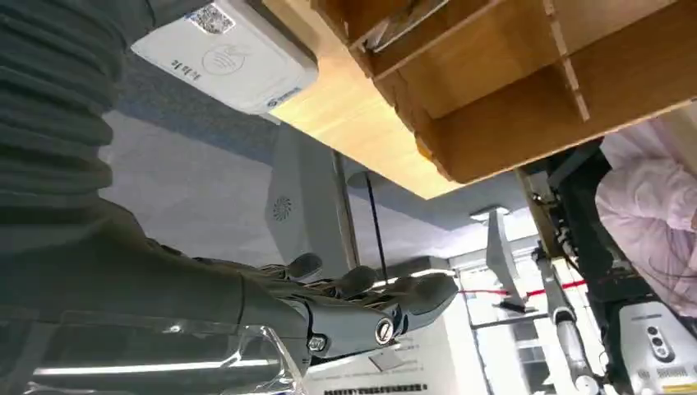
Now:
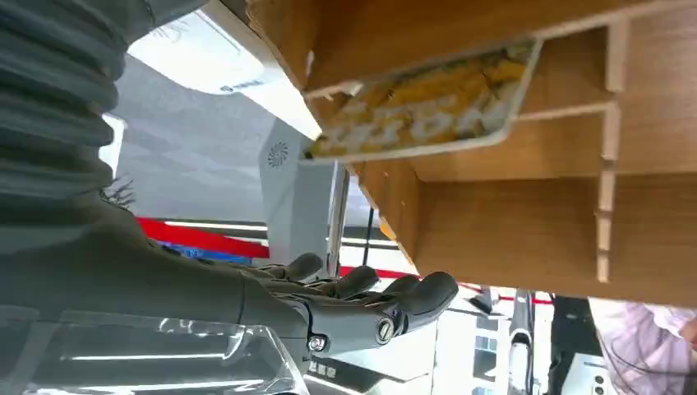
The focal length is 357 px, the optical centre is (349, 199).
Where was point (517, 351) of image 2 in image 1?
[564, 330]
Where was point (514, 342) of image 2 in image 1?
[559, 322]
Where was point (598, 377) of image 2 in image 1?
[651, 328]
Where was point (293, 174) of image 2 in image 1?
[301, 221]
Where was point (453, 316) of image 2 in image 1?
[488, 333]
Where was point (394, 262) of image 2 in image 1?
hidden
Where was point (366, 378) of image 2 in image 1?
out of view
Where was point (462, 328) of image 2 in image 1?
[503, 341]
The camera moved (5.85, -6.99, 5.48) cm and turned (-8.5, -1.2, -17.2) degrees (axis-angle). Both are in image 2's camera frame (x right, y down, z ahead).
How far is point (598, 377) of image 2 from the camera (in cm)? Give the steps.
Match in image 1: (651, 328)
Lens distortion: small
Without the rotation = (651, 328) rotated by (8.5, 1.2, 17.2) degrees = (604, 353)
Parallax in y = 353 − 377 = -24 px
Pixels from centre = 353 − 199 = 154 px
Depth = (focal length × move down − pixels from centre × move ahead) ÷ parallax = (357 × (-6.99) − 154 × 5.48) ÷ (-24) = (-2495.43 − 843.92) ÷ (-24) = -3339.35 ÷ (-24) = 139.1 cm
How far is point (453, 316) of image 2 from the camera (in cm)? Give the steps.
Match in image 1: (488, 333)
Lens distortion: small
Without the rotation = (488, 333) rotated by (8.5, 1.2, 17.2) degrees = (453, 311)
Parallax in y = 311 − 316 = -5 px, too small to triangulate
Depth ≈ 565.5 cm
